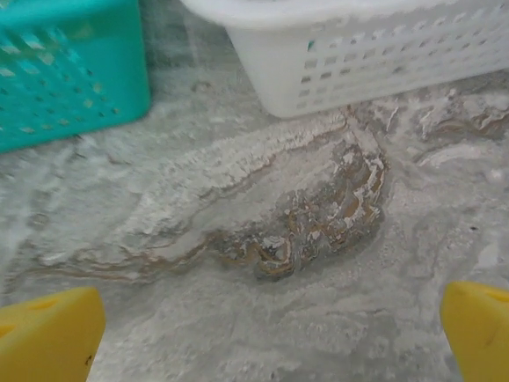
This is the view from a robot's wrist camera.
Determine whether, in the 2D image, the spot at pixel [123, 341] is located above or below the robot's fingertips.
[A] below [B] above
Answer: [A] below
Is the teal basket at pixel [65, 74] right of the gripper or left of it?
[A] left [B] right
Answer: [A] left
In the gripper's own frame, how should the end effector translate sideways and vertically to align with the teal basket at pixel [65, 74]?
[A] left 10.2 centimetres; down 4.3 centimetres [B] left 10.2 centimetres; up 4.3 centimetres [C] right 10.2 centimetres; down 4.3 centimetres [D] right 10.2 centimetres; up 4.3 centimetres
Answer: [B] left 10.2 centimetres; up 4.3 centimetres
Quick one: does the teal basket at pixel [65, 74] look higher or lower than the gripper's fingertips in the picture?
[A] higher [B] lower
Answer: [A] higher
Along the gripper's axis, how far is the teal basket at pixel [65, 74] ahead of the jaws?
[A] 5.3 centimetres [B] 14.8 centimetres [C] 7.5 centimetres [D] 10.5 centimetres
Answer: [D] 10.5 centimetres
